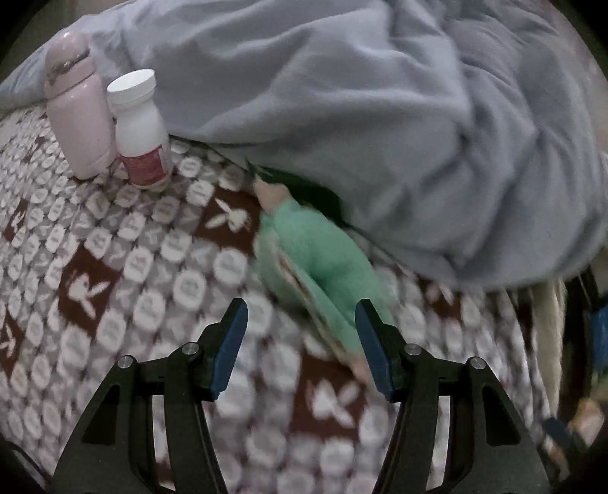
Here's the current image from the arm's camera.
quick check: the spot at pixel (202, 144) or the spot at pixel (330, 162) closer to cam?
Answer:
spot at pixel (330, 162)
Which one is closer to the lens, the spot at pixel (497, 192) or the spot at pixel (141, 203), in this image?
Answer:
spot at pixel (497, 192)
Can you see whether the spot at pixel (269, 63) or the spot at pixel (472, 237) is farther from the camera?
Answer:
spot at pixel (472, 237)
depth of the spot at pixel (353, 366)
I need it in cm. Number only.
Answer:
14.0
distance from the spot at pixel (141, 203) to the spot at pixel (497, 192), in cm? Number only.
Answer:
31.5
